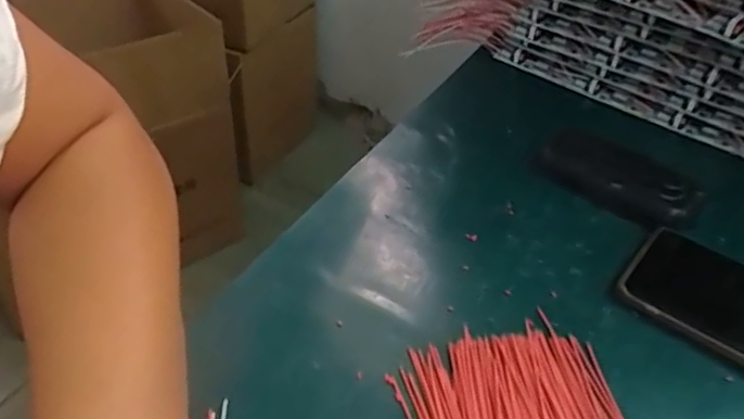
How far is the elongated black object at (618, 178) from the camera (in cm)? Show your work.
Opposite edges: (545, 141), (696, 217)
True span ≈ 11.6 cm
Span in the image = √((696 - 545)² + (217 - 141)²) = 169 px
Focal length ≈ 640 px
Distance from the camera = focal length · true span / span in the image = 640 · 11.6 / 169 = 43.9 cm
